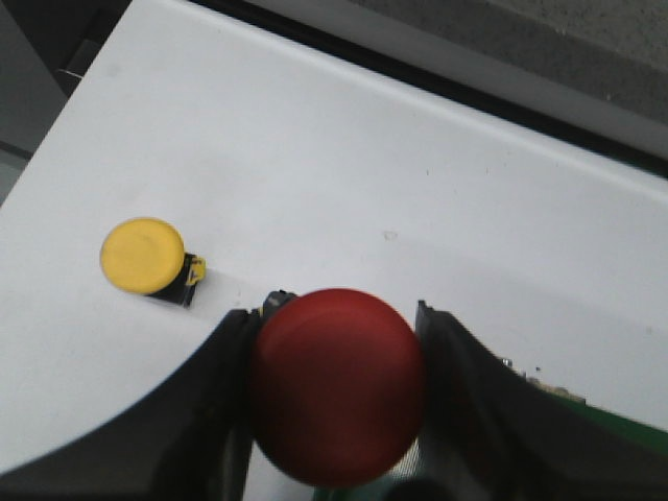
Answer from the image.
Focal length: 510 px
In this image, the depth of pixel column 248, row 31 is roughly 375 millimeters.
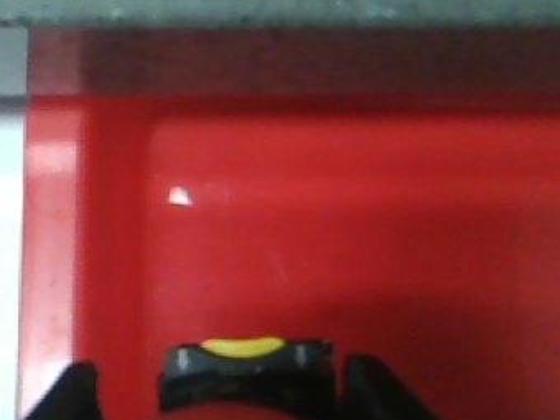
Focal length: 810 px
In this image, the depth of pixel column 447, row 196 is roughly 201 millimeters.
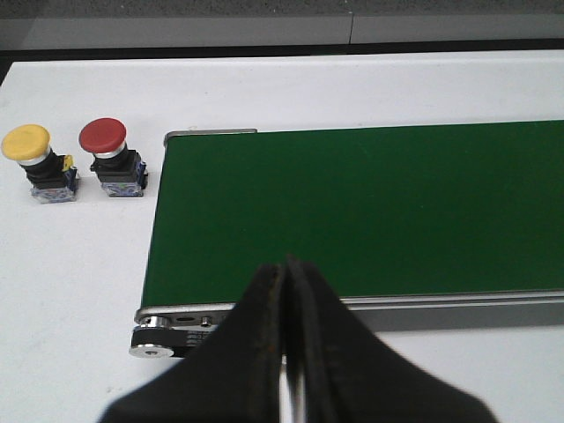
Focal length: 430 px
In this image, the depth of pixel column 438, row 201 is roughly 327 millimeters.
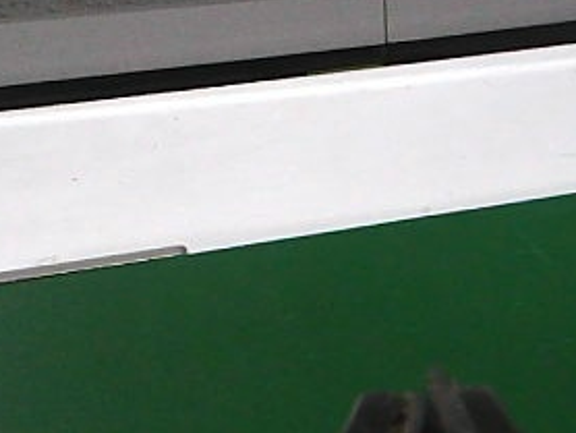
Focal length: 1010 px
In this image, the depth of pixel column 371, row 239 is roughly 391 millimeters.
